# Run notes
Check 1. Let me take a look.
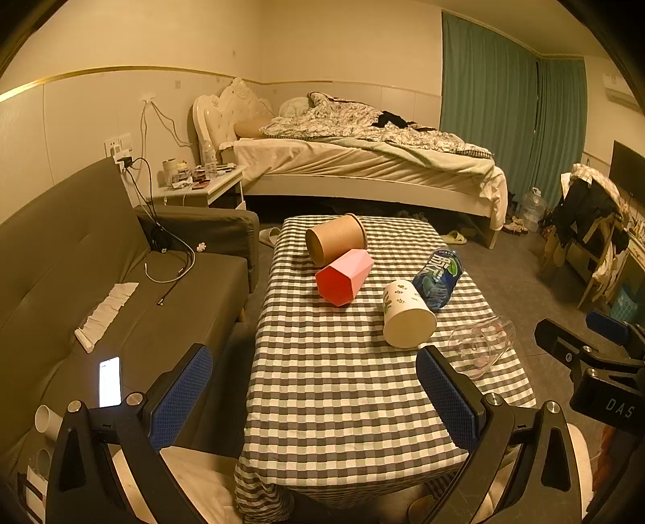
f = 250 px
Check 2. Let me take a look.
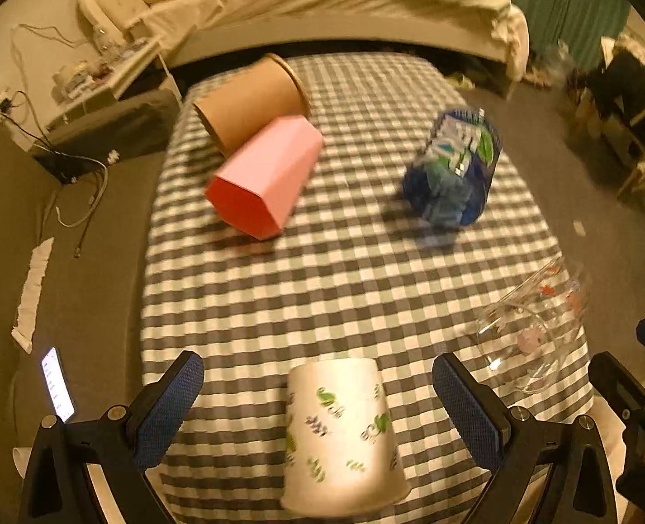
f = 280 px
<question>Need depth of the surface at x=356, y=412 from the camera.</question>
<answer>About 4.6 inches.</answer>
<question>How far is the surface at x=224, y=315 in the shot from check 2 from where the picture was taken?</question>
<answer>About 7.7 inches.</answer>
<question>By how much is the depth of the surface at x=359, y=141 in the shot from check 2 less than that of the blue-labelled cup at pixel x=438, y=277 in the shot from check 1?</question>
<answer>2.6 inches.</answer>
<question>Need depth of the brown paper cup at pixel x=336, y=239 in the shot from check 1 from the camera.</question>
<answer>About 16.5 inches.</answer>
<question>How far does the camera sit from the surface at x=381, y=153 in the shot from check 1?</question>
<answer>About 51.6 inches.</answer>
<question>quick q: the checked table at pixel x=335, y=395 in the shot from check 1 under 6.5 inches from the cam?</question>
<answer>No.</answer>
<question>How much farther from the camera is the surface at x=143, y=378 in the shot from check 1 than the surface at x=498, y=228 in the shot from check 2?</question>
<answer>9.3 inches.</answer>
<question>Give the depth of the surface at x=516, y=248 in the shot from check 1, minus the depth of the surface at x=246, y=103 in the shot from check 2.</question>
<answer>53.6 inches.</answer>
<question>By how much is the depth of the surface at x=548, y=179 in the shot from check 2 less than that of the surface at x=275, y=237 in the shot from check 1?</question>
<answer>22.6 inches.</answer>
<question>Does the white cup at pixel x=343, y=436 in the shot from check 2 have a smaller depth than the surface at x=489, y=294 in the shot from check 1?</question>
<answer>Yes.</answer>
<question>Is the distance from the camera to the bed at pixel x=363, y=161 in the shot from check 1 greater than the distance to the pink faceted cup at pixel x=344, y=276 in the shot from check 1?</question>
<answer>Yes.</answer>
